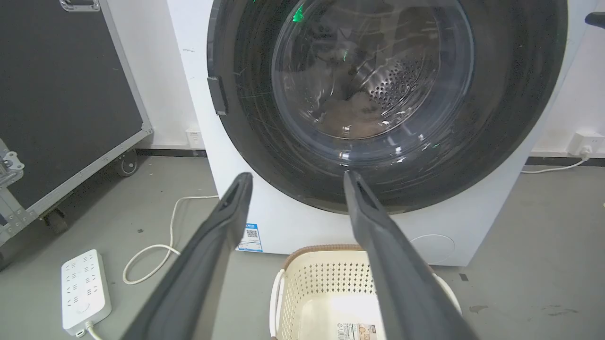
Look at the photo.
- depth of the black wheeled case seen at [62, 94]
Use centimetres. Just the number.
= 69.5
- What is the distance between the camera and the white washing machine seen at [307, 231]? Use centimetres. Just the number.
= 55.4
- Let me know the depth of the round cap seen at [432, 248]. Use centimetres. Just the number.
= 53.5
- Check whether the distance from the camera to the perforated steel drum seen at [402, 80] exceeds 68 cm. True or false?
= False.
